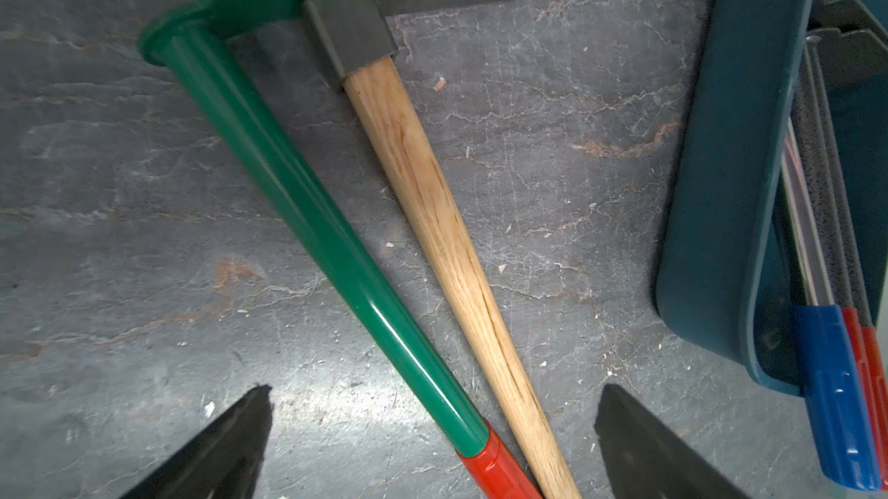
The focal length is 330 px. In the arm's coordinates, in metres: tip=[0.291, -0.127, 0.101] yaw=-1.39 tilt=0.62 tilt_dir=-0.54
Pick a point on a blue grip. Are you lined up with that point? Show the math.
Blue grip: at (818, 328)
Spot straight below the gripper: (372, 337)
Offset right in the image ~ 0.304 m
Offset up in the image ~ -0.021 m (as if seen from straight overhead; perspective puts the point's pixel above the landing spot)
Image right, in the arm's axes = (cos(yaw), sin(yaw)) = (cos(-1.39), sin(-1.39)) = (0.180, -0.984)
Image up, in the arm's axes = (-sin(yaw), cos(yaw)) = (0.984, 0.180)
Move = offset right * image right + offset up * image up = 0.304 * (0.180, -0.984) + (-0.021) * (0.984, 0.180) = (0.034, -0.303) m
Target = tip + move = (0.291, -0.127) + (0.034, -0.303) = (0.325, -0.430) m
Length of the move = sqrt(0.034**2 + (-0.303)**2) = 0.305 m
Lined up (within 0.02 m)? 0.305 >= 0.02, so no
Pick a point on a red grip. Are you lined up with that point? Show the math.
Red grip: at (496, 470)
Spot straight below the gripper: (372, 337)
Offset right in the image ~ 0.071 m
Offset up in the image ~ -0.082 m
Image right, in the arm's axes = (cos(yaw), sin(yaw)) = (cos(-1.39), sin(-1.39)) = (0.180, -0.984)
Image up, in the arm's axes = (-sin(yaw), cos(yaw)) = (0.984, 0.180)
Move = offset right * image right + offset up * image up = 0.071 * (0.180, -0.984) + (-0.082) * (0.984, 0.180) = (-0.068, -0.085) m
Target = tip + move = (0.291, -0.127) + (-0.068, -0.085) = (0.223, -0.212) m
Length of the move = sqrt((-0.068)**2 + (-0.085)**2) = 0.109 m
Lined up (within 0.02 m)? 0.109 >= 0.02, so no
